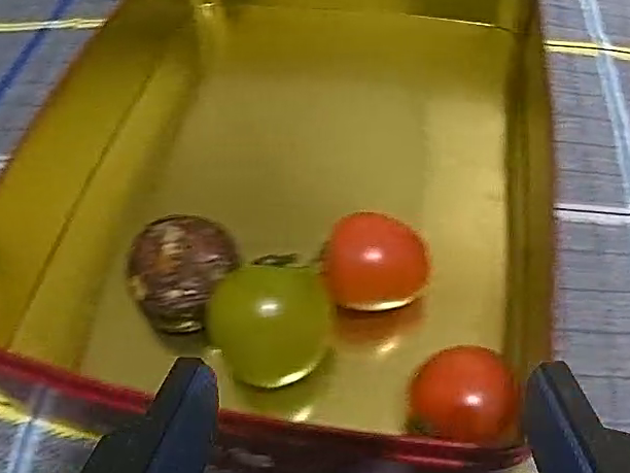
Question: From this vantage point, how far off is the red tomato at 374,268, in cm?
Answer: It's 19.2 cm away.

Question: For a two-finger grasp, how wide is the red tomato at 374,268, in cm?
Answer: 3.3 cm

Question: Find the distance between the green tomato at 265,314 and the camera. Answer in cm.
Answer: 17.4 cm, roughly.

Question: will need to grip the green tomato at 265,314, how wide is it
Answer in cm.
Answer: 3.6 cm or so.

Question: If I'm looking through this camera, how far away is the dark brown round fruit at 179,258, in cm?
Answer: Somewhere near 19.1 cm.

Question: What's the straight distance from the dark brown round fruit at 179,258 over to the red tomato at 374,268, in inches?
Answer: The distance is about 2.4 in.

